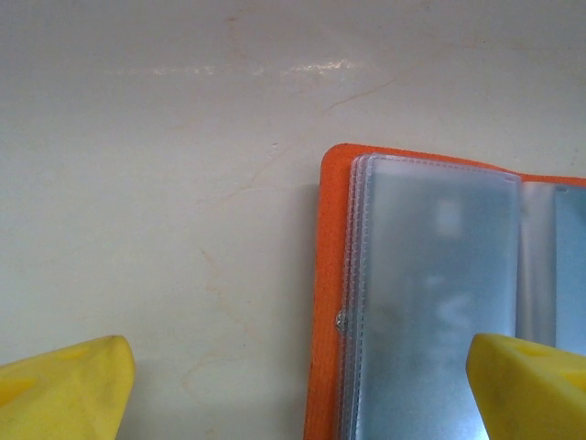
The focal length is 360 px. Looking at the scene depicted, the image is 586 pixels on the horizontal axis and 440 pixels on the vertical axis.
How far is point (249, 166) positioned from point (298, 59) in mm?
41

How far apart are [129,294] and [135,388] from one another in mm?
28

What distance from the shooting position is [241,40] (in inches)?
4.75

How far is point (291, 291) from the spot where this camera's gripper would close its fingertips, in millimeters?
26

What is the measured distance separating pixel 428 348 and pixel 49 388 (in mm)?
91

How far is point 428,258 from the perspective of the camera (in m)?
0.10

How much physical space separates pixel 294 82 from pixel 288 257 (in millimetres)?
59

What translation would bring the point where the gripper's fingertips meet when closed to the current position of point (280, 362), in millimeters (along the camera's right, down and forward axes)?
(-6, 11, 21)

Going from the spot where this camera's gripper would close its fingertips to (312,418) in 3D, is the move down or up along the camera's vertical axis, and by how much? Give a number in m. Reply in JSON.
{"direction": "down", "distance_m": 0.022}

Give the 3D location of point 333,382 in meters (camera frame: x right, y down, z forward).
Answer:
(0.011, 0.046, 0.100)

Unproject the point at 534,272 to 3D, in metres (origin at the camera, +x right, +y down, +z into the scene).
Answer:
(0.079, 0.018, 0.118)

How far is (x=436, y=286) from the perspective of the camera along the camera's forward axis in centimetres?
10.3

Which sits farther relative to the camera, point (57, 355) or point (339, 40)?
point (339, 40)

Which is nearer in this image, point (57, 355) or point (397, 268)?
point (57, 355)

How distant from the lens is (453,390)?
10.3 cm

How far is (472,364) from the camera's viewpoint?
9.2cm

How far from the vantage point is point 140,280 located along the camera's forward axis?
0.11m

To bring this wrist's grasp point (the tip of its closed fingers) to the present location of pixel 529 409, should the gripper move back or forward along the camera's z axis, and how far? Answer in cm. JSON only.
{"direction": "back", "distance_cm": 2.3}

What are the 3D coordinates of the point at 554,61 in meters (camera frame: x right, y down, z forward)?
(0.100, -0.060, 0.137)

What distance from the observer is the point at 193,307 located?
11.2 centimetres

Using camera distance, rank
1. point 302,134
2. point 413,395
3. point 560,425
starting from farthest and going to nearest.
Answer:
point 302,134
point 413,395
point 560,425

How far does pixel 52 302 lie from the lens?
0.11m

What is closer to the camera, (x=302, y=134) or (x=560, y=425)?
(x=560, y=425)

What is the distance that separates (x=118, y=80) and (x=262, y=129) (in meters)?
0.05

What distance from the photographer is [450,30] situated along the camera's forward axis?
5.18 inches

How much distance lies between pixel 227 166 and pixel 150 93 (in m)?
0.03

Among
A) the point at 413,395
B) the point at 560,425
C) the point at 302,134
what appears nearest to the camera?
the point at 560,425
